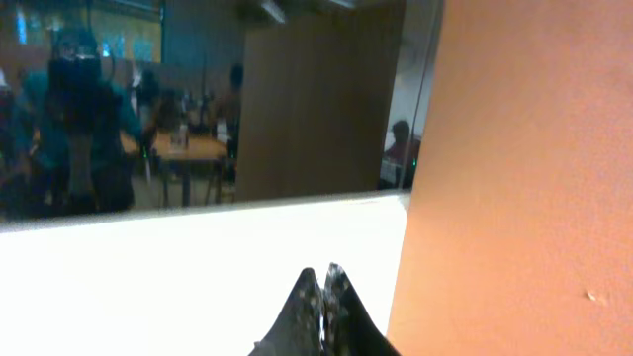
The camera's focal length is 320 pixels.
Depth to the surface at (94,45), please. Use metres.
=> 0.366 metres.
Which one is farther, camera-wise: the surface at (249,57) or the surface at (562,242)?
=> The surface at (249,57).
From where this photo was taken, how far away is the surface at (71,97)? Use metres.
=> 0.360 metres.
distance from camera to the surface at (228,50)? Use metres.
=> 0.460 metres.
